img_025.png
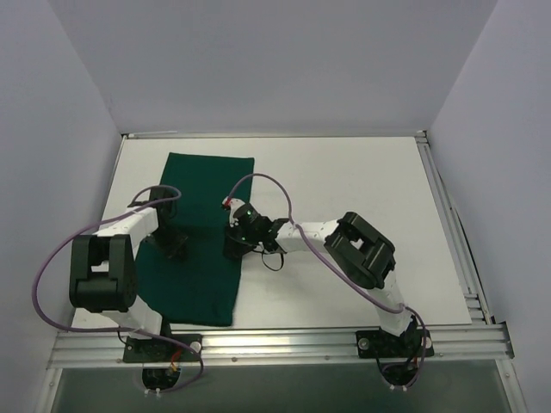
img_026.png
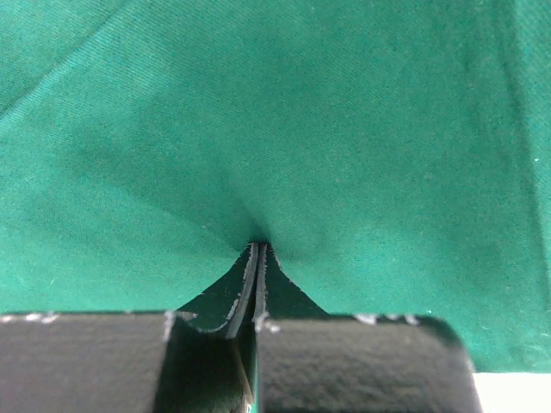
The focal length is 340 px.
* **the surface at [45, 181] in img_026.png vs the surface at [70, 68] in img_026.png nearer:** the surface at [70, 68] in img_026.png
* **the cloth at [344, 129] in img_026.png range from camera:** 10 centimetres
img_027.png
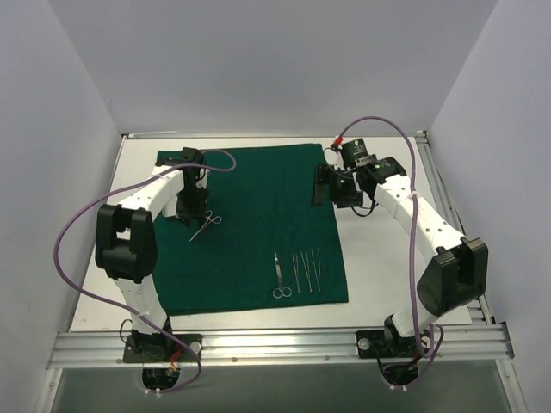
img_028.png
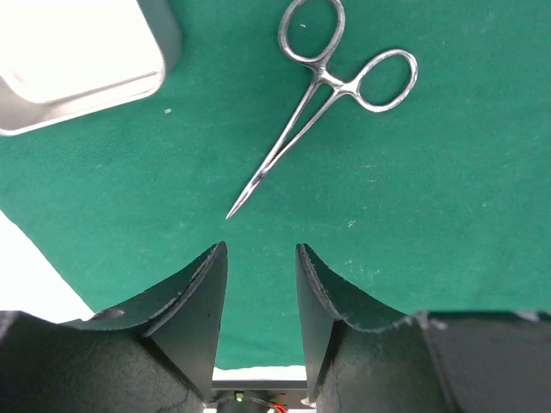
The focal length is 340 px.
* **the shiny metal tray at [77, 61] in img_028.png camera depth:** 15 centimetres
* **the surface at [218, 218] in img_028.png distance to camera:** 21 centimetres
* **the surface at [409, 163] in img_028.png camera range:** 18 centimetres
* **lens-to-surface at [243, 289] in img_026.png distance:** 9 centimetres
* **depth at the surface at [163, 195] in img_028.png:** 20 centimetres
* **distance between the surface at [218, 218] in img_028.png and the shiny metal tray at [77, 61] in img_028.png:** 11 centimetres
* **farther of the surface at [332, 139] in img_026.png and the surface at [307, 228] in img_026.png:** the surface at [307, 228] in img_026.png
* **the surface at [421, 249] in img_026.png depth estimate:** 14 centimetres
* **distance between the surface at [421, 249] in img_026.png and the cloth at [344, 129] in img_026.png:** 7 centimetres
